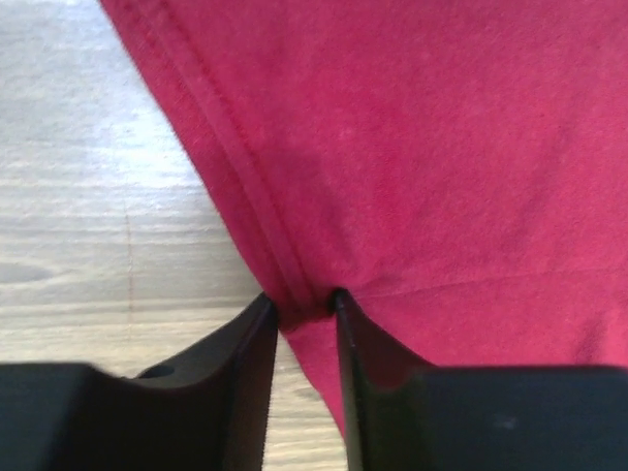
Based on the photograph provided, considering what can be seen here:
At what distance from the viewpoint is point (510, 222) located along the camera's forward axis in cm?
14.1

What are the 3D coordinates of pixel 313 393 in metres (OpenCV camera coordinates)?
(0.000, 0.071, 0.180)

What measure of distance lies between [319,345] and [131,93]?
0.111m

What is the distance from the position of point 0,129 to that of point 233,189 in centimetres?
6.7

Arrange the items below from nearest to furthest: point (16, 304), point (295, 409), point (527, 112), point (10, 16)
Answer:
1. point (10, 16)
2. point (527, 112)
3. point (16, 304)
4. point (295, 409)

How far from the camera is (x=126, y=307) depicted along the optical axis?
14.9 centimetres

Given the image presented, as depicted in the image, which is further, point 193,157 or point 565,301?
point 565,301

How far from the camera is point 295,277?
14.3cm

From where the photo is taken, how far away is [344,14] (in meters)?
0.105

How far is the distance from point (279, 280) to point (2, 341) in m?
0.109

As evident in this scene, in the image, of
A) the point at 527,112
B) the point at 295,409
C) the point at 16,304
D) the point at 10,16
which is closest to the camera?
the point at 10,16

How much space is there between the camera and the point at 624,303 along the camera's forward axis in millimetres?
165

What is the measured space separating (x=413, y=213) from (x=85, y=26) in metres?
0.108

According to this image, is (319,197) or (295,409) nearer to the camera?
(319,197)

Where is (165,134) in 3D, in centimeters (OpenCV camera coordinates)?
(-4.3, -2.9, 12.0)

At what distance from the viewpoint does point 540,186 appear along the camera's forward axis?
5.33 inches

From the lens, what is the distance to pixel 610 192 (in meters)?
0.139

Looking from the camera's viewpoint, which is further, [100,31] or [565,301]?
[565,301]

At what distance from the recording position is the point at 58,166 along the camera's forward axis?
0.122 metres

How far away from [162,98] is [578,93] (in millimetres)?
123

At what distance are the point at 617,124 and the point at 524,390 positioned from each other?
13.4 cm

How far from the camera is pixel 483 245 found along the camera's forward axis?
0.144 metres

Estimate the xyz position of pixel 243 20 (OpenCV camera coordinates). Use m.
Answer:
(-0.018, -0.055, 0.104)
